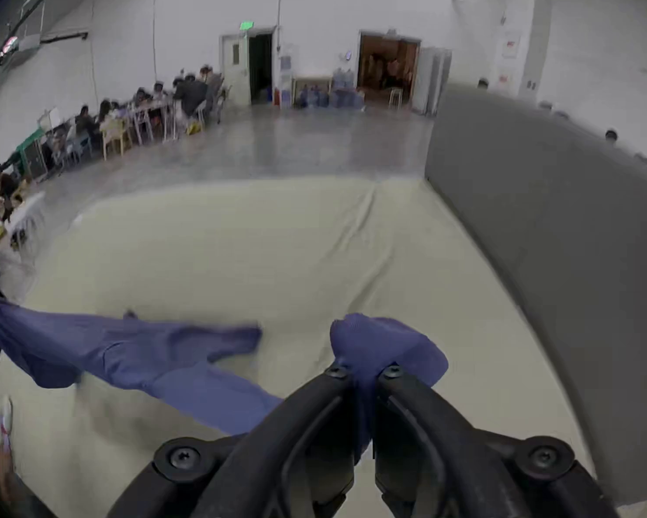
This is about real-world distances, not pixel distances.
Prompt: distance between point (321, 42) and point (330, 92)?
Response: My estimate is 1.41 m.

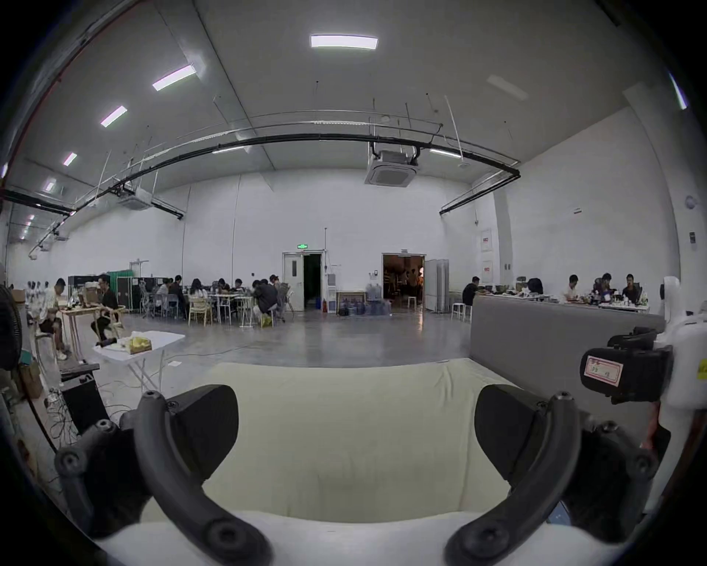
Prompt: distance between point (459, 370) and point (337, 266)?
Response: My estimate is 6.01 m.

